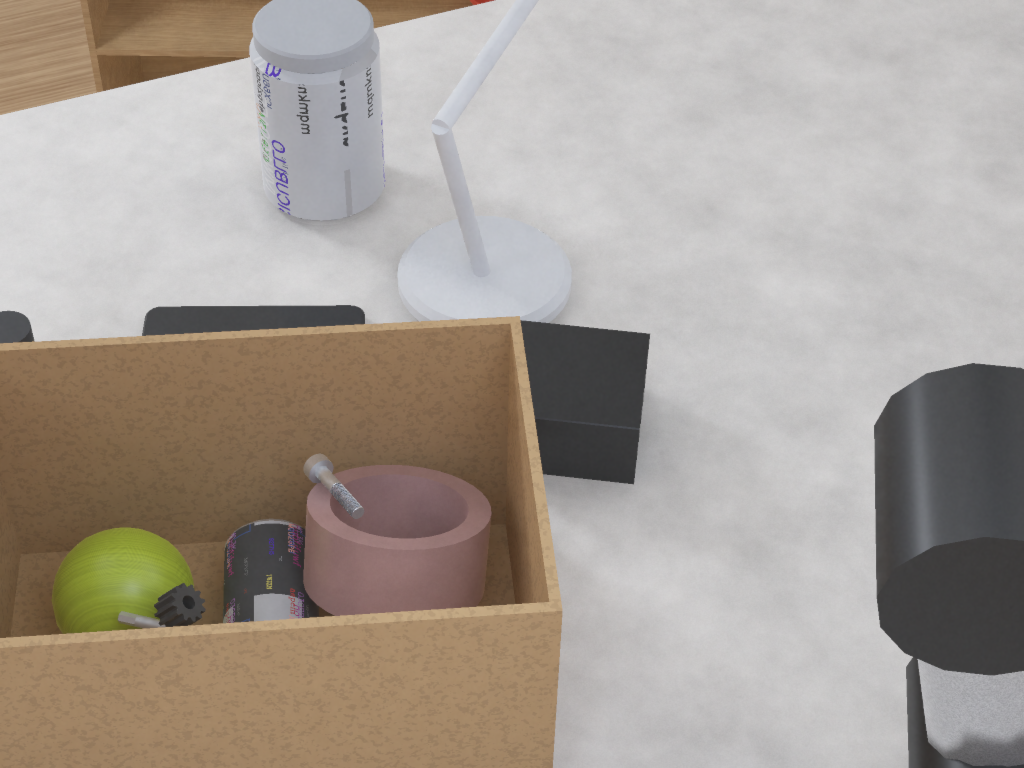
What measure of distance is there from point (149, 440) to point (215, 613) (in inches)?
4.33

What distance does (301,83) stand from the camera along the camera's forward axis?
1.18 meters

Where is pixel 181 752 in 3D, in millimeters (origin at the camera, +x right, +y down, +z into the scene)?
(-163, 181, 872)

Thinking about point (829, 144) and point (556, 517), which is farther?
point (829, 144)

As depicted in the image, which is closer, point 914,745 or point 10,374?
point 914,745

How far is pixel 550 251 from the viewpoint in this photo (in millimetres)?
1229

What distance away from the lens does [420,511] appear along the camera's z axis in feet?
3.31

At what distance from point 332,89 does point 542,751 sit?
1.635ft

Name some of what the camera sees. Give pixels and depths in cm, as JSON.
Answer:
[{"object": "jar", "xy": [318, 107], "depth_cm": 119.6}, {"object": "box", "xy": [586, 398], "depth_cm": 108.3}]

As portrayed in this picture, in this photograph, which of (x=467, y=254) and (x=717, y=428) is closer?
(x=717, y=428)

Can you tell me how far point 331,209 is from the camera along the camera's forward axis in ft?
4.13

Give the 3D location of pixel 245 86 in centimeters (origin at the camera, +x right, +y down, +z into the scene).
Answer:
(-20.9, -23.3, 138.8)

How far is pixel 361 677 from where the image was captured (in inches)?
33.15

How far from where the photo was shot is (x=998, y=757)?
0.76 m

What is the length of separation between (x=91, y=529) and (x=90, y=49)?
4.232 feet

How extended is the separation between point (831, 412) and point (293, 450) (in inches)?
14.19

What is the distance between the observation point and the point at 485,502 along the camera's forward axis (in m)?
0.98

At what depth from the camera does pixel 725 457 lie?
112.0 centimetres
